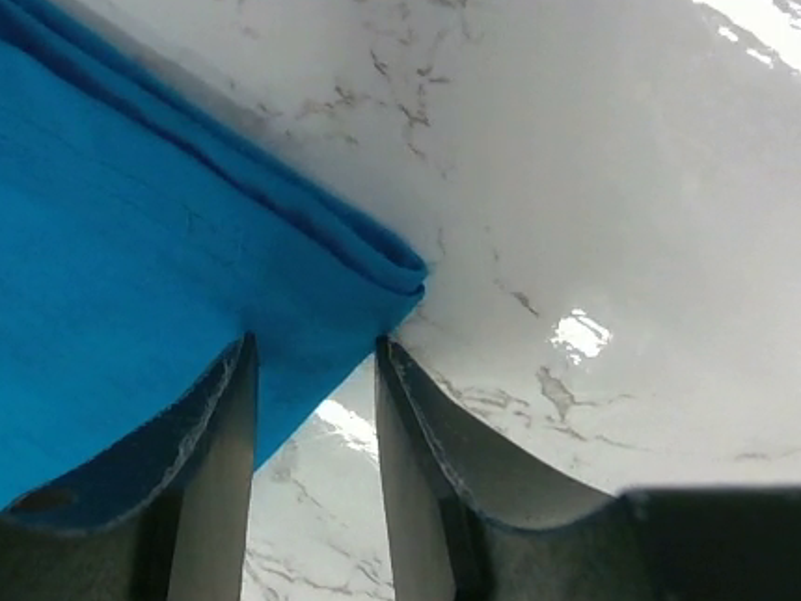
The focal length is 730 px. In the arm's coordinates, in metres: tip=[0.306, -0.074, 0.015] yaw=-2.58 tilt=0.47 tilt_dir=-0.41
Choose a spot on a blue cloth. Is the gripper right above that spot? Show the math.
Blue cloth: pixel (2, 244)
Where the gripper would land: (320, 347)
Gap right in the image ≈ -0.071 m
Gap up in the image ≈ 0.017 m
Image right, in the arm's axes = (cos(yaw), sin(yaw)) = (cos(-2.58), sin(-2.58)) = (-0.846, -0.533)
Image up, in the arm's axes = (-sin(yaw), cos(yaw)) = (0.533, -0.846)
Move = gap right × image right + gap up × image up = -0.071 × (-0.846, -0.533) + 0.017 × (0.533, -0.846) = (0.069, 0.023) m
Goal = tip + move = (0.306, -0.074) + (0.069, 0.023) = (0.375, -0.051) m
Distance to move = √(0.069² + 0.023²) = 0.073 m
Lined up (within 0.02 m)? 0.073 ≥ 0.02, so no
